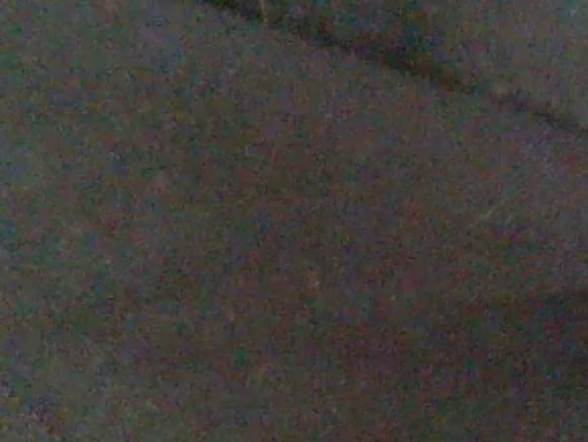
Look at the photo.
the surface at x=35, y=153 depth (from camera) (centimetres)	11.1
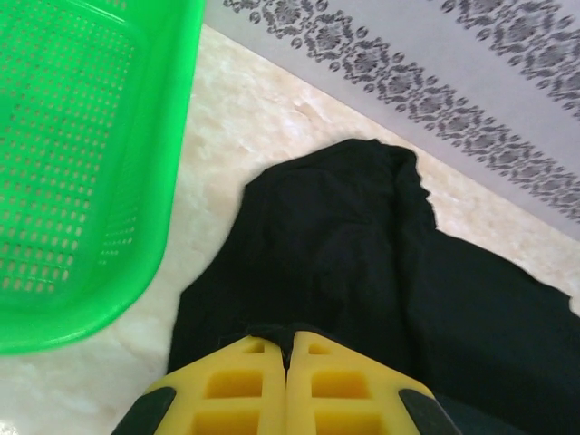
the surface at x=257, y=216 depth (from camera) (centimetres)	35.8
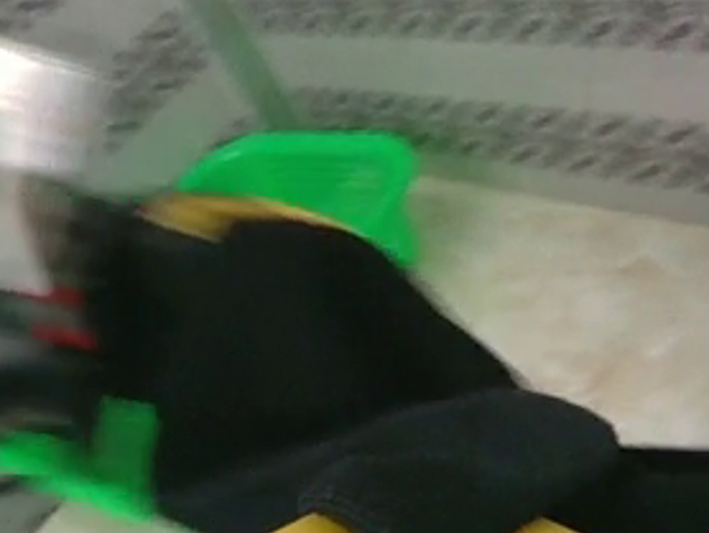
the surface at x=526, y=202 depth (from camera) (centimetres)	87.1
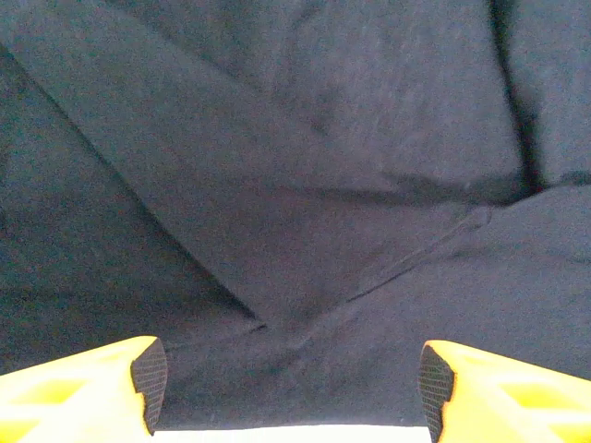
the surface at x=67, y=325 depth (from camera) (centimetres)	14.4
